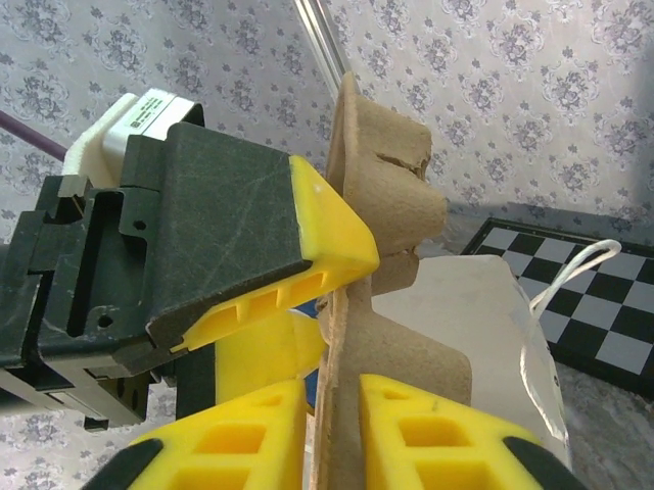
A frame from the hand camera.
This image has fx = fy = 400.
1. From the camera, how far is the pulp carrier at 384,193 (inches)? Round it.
It's roughly 6 inches from the lens.
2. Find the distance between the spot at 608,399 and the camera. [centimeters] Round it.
Somewhere near 43 centimeters.
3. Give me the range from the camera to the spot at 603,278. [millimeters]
Its depth is about 491 millimeters.
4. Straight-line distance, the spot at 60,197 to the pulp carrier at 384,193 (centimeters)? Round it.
About 10 centimeters, straight-line.
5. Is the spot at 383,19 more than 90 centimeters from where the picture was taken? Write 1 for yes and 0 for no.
0
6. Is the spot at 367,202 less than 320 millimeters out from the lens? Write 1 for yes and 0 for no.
1
